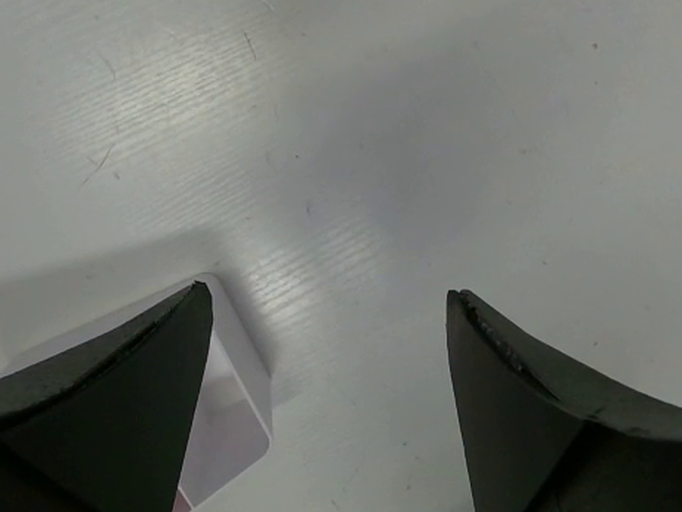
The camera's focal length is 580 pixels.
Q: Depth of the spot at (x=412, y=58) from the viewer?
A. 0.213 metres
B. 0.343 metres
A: B.
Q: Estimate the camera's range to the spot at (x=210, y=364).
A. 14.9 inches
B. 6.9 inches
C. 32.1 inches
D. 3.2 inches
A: A.
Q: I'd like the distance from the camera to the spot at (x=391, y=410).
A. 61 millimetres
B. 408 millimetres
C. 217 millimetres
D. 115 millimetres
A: B.
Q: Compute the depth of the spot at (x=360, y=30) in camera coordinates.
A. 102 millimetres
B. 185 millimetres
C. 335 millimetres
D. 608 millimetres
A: C.
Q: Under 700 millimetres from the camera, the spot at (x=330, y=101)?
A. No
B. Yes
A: B.
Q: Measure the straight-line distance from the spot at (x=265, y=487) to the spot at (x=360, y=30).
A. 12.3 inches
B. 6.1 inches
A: A.
